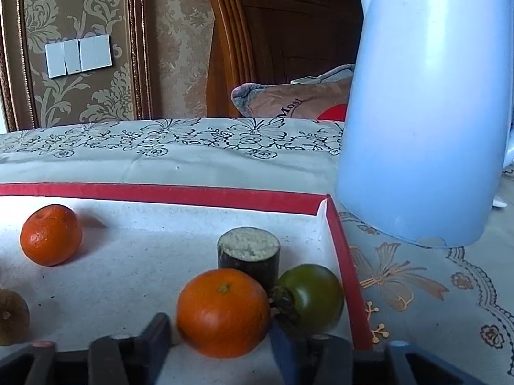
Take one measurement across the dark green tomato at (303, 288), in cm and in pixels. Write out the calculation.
Actual size: about 3.5 cm
Edges: (285, 271), (336, 321)
Apparent size = sqrt((336 - 285)^2 + (321 - 271)^2) = 71 px
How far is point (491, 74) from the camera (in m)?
0.177
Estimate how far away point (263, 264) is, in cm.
17.5
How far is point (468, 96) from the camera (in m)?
0.190
